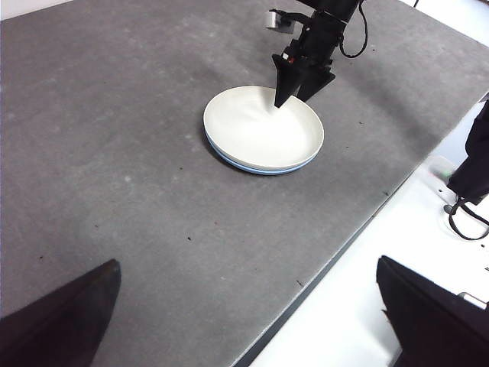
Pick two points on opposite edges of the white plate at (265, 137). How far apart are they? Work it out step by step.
Physical span ≈ 20.0 cm
Opposite edges: (206, 107), (319, 149)
Span in pixels = sqrt((319 - 206)^2 + (149 - 107)^2) = 121 px
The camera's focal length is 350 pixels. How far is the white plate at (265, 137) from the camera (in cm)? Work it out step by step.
Depth = focal length * physical span / span in pixels = 350 * 20.0 / 121 = 57.9 cm
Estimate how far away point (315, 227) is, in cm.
51.1
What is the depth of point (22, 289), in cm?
40.8
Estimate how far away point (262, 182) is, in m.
0.546
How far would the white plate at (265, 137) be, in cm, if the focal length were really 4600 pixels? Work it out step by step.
Depth = focal length * physical span / span in pixels = 4600 * 20.0 / 121 = 760.3 cm
